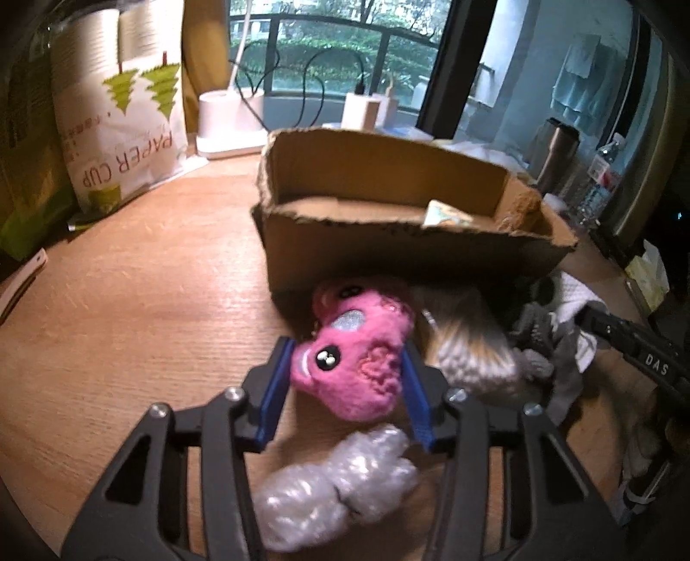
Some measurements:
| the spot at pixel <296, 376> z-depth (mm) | 108 |
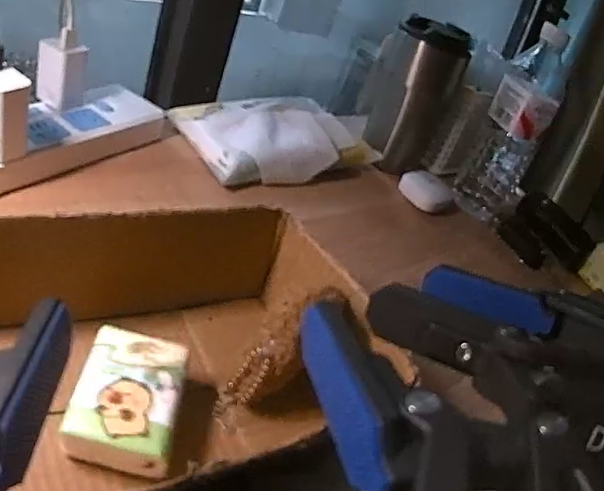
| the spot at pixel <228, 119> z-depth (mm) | 420 |
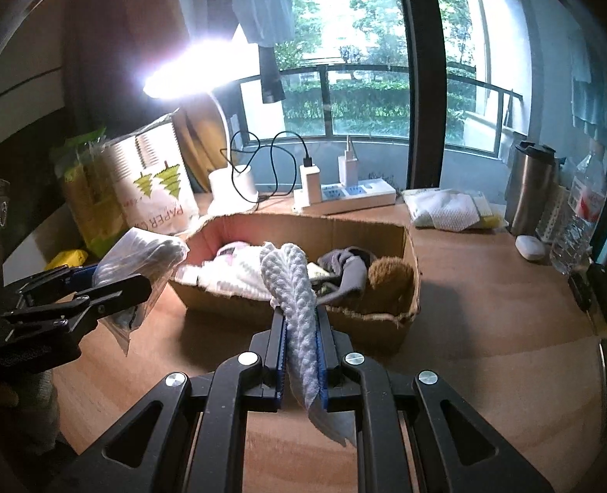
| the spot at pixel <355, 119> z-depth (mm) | 518 |
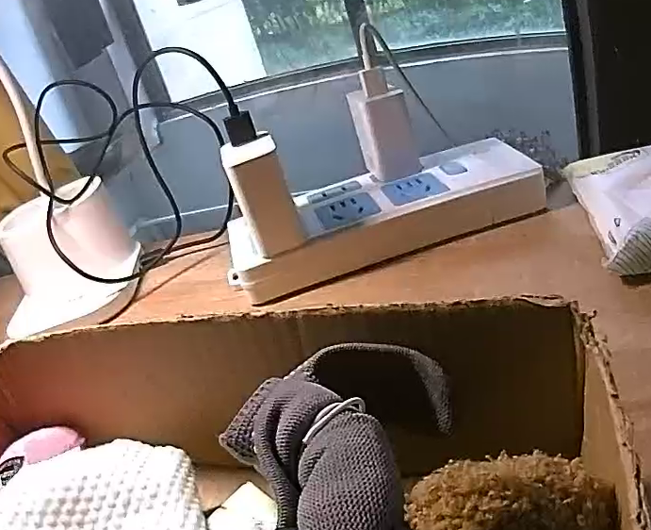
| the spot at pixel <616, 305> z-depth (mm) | 246 |
